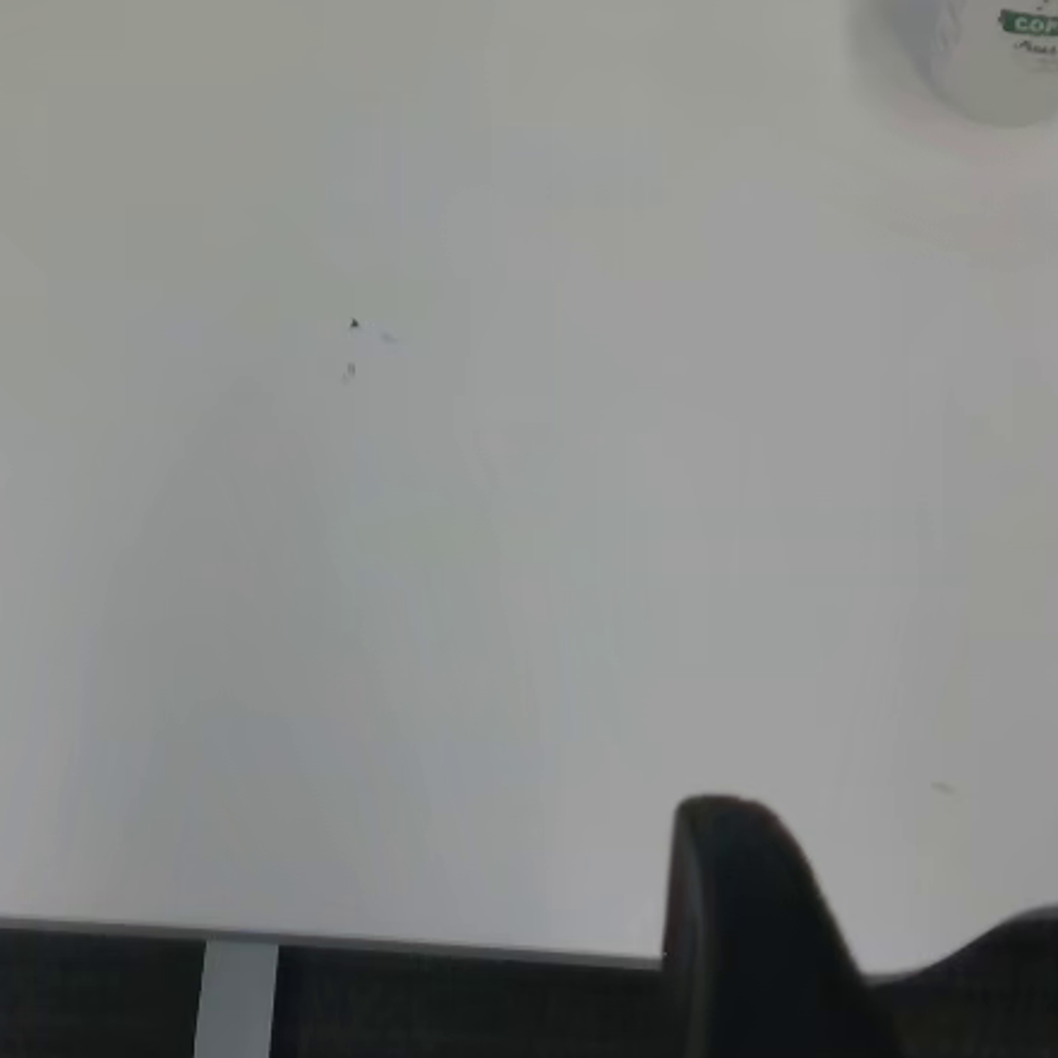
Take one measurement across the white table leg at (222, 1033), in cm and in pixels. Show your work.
Real size: about 5.7 cm
Edge pixels: (197, 1031), (269, 1037)
Apparent size = sqrt((269 - 197)^2 + (1037 - 1031)^2) = 72 px
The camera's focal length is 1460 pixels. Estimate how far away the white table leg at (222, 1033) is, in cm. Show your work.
Distance = focal length * real size / apparent size = 1460 * 5.7 / 72 = 115.6 cm
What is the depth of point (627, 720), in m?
0.490
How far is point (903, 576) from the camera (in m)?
0.511
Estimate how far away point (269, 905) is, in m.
0.465
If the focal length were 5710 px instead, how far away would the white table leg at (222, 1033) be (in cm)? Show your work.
Distance = focal length * real size / apparent size = 5710 * 5.7 / 72 = 452.0 cm
